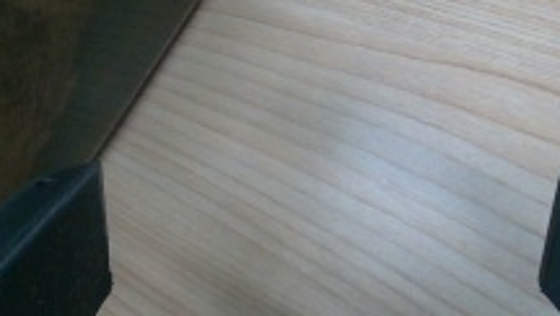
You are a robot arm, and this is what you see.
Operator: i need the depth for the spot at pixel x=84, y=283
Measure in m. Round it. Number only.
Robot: 0.09
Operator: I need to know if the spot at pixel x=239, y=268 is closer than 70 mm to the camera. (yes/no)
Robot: No
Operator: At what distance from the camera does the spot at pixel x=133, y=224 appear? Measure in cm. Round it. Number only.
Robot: 16
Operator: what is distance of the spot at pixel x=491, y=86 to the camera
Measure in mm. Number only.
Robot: 162
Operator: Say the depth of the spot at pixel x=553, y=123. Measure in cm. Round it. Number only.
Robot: 15
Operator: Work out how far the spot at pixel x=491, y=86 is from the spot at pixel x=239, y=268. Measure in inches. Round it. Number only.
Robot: 3
